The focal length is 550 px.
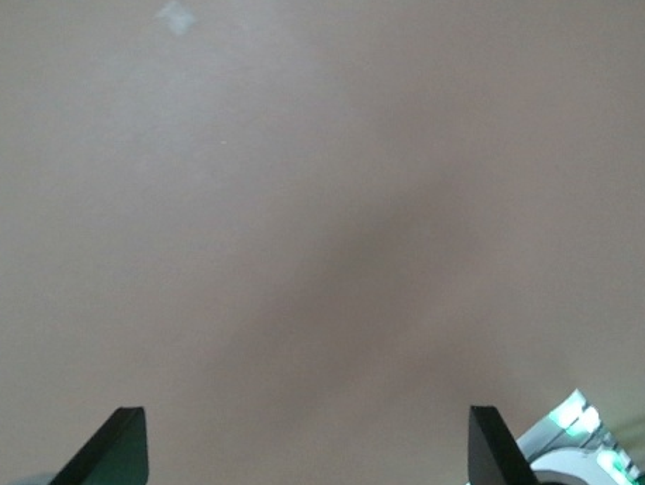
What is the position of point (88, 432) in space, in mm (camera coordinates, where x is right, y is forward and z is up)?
(-256, 618, -207)

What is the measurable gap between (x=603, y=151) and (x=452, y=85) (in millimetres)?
209

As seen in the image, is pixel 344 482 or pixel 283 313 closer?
pixel 283 313

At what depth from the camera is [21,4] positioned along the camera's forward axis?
52.3 centimetres

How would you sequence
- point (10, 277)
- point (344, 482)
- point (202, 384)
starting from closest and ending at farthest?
1. point (10, 277)
2. point (202, 384)
3. point (344, 482)

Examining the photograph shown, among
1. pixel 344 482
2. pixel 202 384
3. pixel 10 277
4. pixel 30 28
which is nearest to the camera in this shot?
pixel 30 28

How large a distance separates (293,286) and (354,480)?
25.7cm

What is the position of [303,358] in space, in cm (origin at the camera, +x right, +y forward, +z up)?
(-2.1, 63.7, -13.3)

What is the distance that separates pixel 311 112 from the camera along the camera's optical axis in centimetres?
58.2

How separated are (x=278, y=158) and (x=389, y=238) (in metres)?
0.155

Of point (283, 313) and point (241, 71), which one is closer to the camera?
point (241, 71)

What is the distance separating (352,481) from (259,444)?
0.413 feet

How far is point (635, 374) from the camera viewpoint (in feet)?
2.323

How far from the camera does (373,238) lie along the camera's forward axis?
62.0 centimetres

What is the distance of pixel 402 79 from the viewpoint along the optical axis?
23.18 inches

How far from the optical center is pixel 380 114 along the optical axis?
23.35 inches

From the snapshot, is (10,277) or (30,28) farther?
(10,277)

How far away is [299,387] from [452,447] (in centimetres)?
21.5

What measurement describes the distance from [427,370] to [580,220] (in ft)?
0.857

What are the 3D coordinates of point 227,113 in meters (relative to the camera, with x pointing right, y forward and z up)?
(-0.099, 0.570, 0.136)

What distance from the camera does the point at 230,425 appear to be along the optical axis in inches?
25.20

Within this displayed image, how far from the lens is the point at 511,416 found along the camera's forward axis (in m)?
0.693

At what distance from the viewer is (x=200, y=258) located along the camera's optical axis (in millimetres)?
597
